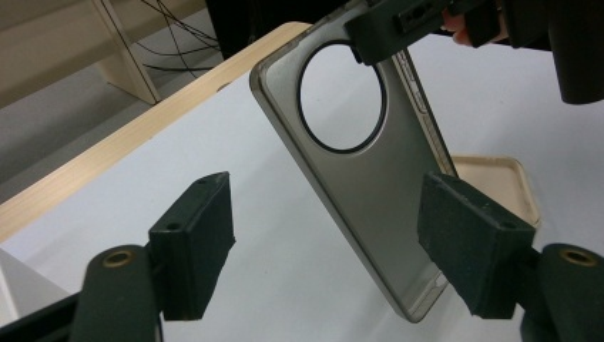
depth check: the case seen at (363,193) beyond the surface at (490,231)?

yes

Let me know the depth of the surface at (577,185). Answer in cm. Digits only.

26.9

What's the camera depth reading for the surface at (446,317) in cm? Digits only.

21.4

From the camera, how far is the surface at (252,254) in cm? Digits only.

26.5

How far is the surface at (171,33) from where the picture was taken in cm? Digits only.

227.8

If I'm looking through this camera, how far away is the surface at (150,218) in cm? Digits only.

30.5

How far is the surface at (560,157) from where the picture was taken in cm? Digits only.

29.2

